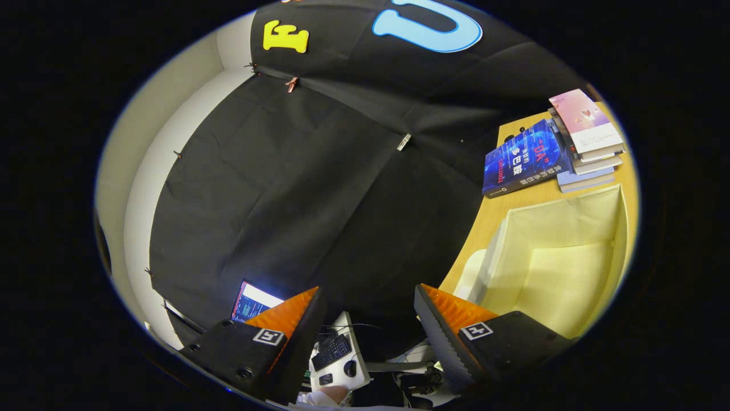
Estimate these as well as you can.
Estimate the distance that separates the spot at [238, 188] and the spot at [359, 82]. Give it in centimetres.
Roughly 82.4 cm.
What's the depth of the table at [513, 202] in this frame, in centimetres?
Approximately 39.0 cm.
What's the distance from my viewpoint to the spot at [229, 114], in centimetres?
Roughly 70.1 cm from the viewpoint.
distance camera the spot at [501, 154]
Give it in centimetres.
It's about 44.4 cm away.
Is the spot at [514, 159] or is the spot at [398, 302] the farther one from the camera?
I think the spot at [398, 302].
